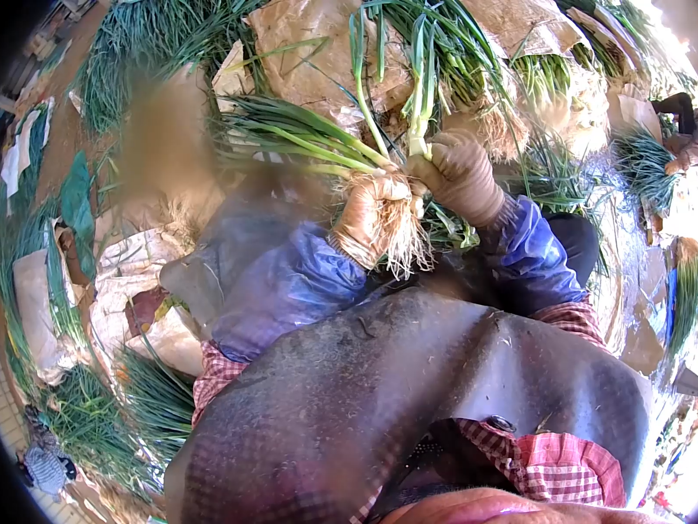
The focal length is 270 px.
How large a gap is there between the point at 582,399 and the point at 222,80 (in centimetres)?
96.1

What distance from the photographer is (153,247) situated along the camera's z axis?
2.427 feet

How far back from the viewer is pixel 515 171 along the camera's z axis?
671mm

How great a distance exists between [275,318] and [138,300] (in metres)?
0.830

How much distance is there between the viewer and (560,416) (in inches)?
4.60

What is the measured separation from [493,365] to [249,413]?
187 millimetres

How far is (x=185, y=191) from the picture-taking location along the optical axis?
2.116 ft

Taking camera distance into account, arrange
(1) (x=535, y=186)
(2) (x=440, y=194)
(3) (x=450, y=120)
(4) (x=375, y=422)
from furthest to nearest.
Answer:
(1) (x=535, y=186) → (3) (x=450, y=120) → (2) (x=440, y=194) → (4) (x=375, y=422)

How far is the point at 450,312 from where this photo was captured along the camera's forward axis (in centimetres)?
26.3

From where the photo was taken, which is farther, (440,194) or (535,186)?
(535,186)

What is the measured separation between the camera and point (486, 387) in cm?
14.8

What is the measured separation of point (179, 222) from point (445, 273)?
73.1cm

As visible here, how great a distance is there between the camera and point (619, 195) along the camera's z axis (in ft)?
2.339

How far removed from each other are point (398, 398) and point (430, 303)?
4.46 inches

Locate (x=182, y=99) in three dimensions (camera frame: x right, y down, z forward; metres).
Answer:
(-0.532, -0.502, 0.598)

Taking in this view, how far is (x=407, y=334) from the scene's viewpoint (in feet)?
0.770

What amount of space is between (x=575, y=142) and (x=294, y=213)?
1.036 metres

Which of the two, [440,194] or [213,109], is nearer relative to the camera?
[440,194]

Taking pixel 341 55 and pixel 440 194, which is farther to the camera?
pixel 341 55

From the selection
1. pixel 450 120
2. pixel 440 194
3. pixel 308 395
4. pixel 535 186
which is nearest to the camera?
pixel 308 395

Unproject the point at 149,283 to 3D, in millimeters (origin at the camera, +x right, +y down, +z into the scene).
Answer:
(-695, 70, 737)

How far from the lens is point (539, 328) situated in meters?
0.183

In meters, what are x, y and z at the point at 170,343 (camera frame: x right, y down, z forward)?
(-0.569, 0.252, 0.680)
